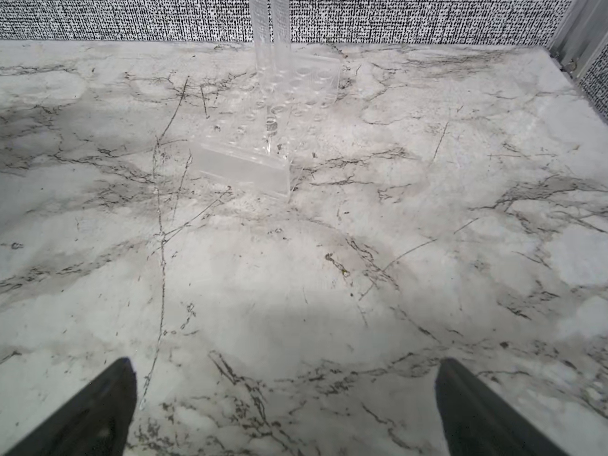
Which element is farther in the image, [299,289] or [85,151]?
[85,151]

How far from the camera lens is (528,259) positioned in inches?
7.95

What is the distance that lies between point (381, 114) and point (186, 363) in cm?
24.0

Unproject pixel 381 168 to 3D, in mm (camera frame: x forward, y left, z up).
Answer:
(243, -60, 44)

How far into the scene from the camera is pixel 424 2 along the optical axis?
0.360m

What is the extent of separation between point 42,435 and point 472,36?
0.495m

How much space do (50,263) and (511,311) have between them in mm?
280

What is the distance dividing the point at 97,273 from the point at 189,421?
0.339 feet

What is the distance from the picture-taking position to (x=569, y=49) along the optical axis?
36.6 cm

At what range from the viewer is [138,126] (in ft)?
0.884

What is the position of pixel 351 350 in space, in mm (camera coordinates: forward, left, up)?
(171, -24, -59)

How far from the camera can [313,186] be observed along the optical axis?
9.17 inches

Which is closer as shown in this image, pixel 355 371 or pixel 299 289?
pixel 355 371

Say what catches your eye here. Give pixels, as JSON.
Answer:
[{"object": "thin clear rod", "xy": [281, 14]}, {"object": "clear drilled rack", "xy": [264, 136]}]

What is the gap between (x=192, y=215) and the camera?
0.710 ft

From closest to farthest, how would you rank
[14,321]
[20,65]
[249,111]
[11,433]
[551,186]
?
1. [11,433]
2. [14,321]
3. [551,186]
4. [249,111]
5. [20,65]

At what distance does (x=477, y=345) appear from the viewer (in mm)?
174

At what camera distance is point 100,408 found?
79mm
